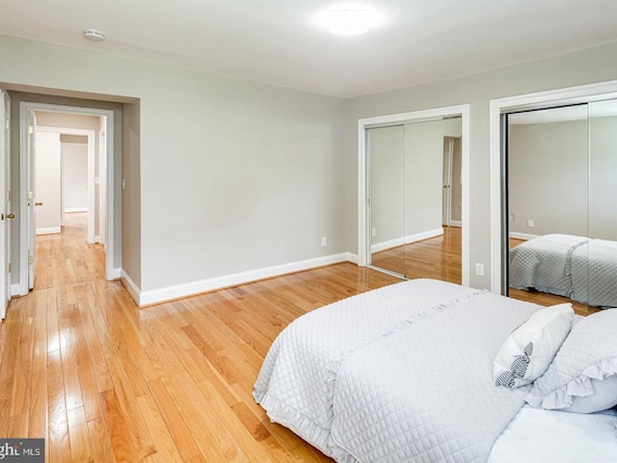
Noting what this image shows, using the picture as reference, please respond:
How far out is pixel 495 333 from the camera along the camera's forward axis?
5.80ft

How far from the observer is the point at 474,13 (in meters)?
2.37

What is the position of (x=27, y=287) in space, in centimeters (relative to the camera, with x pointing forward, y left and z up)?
(401, 305, -61)

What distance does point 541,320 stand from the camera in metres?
1.58

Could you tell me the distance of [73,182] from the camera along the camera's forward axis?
11.0 m

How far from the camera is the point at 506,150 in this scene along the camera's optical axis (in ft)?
11.7

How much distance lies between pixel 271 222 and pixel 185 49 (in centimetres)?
213

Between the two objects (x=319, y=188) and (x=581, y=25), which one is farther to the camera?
(x=319, y=188)

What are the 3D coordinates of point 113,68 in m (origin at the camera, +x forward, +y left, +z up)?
(3.30, 1.76, 1.47)

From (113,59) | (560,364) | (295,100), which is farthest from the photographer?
(295,100)

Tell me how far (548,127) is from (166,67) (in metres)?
3.69

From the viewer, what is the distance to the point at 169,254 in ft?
12.4

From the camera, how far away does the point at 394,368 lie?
1.46 meters

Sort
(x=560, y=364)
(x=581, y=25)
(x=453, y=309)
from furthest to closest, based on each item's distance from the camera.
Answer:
(x=581, y=25), (x=453, y=309), (x=560, y=364)

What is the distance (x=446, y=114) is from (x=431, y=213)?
139 centimetres

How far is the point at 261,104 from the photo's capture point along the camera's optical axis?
4315mm

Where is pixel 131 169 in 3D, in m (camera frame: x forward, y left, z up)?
(3.88, 1.87, 0.65)

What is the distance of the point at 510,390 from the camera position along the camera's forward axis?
1342 millimetres

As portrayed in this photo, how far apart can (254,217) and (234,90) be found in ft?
4.76

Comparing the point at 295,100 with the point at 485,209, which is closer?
the point at 485,209

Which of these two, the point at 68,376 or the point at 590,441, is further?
the point at 68,376

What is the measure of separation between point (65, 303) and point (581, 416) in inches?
168

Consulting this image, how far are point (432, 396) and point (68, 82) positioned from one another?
11.8 feet
